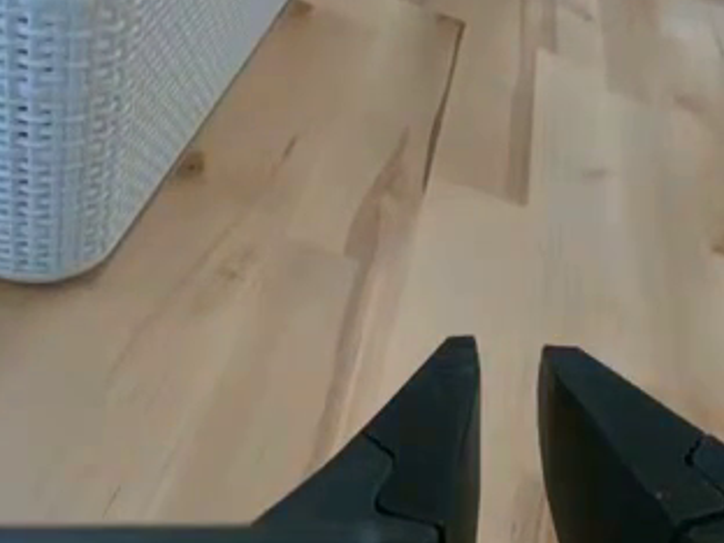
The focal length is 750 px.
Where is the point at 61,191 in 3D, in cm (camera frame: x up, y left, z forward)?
(2.1, 7.7, 20.2)

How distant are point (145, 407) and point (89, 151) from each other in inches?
2.73

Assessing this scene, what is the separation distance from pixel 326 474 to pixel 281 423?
15.2 centimetres

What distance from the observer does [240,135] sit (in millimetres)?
293

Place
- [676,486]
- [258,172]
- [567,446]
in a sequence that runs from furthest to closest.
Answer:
[258,172]
[567,446]
[676,486]

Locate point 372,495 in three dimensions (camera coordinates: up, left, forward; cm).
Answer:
(-1.9, -0.1, 6.4)

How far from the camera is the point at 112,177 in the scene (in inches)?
8.54

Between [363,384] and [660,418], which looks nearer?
[660,418]

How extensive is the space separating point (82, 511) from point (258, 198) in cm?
12.2

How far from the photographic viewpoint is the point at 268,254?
255 millimetres

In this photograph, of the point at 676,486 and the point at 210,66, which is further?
the point at 210,66

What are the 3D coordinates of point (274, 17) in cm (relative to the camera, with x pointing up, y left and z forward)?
(12.4, 4.2, 36.6)

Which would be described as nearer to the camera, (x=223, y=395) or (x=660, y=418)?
(x=660, y=418)

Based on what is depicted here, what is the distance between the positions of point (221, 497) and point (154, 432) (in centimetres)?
2.6

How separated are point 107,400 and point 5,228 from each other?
0.172 ft

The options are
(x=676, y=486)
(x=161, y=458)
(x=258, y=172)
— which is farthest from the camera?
(x=258, y=172)

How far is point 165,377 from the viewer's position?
0.219 metres

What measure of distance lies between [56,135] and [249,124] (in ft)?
0.391

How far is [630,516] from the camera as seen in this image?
2.67 inches

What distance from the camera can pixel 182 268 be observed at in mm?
242

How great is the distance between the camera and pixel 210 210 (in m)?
0.262

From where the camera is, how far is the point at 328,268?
0.258 meters

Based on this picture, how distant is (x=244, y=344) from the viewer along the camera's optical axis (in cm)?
23.2
